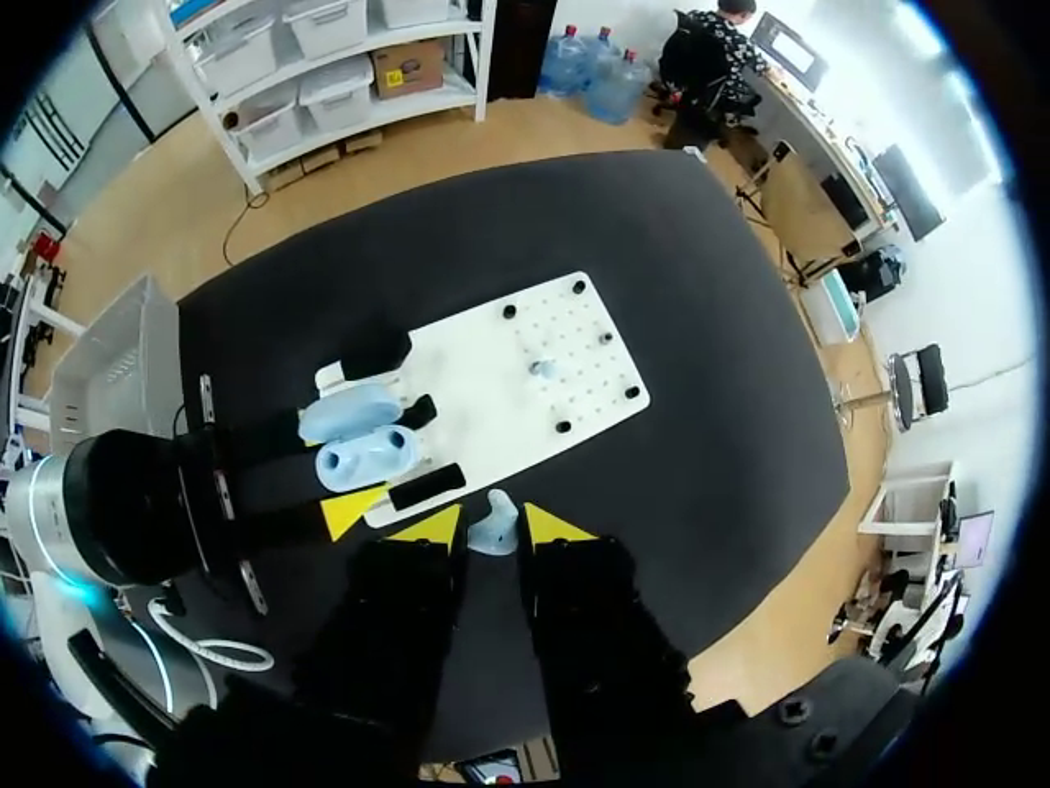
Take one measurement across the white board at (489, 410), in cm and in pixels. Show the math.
Real size ≈ 15.8 cm
Edge pixels: (454, 315), (513, 473)
Size in the image = √((513 − 454)² + (473 − 315)²) = 169 px
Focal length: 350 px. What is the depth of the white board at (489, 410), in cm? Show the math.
Distance from the camera = focal length × real size ÷ size in the image = 350 × 15.8 ÷ 169 = 32.7 cm
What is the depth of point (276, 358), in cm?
30.4
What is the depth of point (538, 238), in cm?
36.5
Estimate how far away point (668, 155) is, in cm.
43.5
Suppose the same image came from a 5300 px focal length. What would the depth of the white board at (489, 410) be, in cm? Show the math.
Distance from the camera = focal length × real size ÷ size in the image = 5300 × 15.8 ÷ 169 = 495.5 cm
